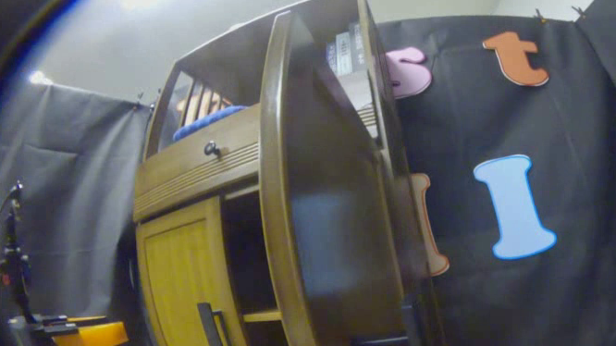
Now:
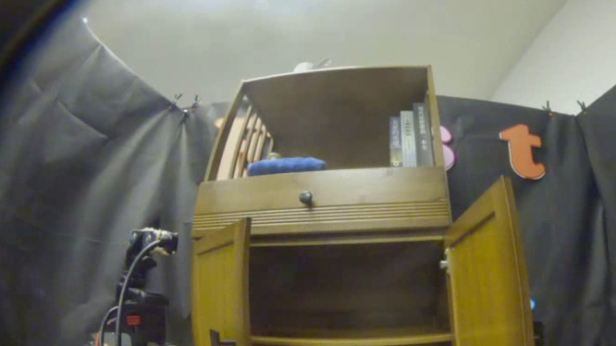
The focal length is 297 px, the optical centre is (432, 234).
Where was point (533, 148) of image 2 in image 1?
[528, 54]
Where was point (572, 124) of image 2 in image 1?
[571, 29]
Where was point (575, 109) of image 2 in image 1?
[572, 15]
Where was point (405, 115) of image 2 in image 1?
[341, 37]
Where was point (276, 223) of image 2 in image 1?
[191, 184]
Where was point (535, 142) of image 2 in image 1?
[529, 48]
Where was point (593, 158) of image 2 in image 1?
[605, 59]
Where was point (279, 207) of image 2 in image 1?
[194, 166]
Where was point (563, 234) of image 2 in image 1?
[584, 148]
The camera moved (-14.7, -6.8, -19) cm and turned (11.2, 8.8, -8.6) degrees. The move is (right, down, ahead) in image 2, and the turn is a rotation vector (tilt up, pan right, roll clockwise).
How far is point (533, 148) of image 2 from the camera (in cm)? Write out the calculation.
In image 1: (528, 54)
Lens distortion: too large to triangulate
Depth by eye ≈ 117.2 cm
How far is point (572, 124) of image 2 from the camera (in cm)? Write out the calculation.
In image 1: (571, 29)
Lens distortion: too large to triangulate
Depth by eye ≈ 125.2 cm
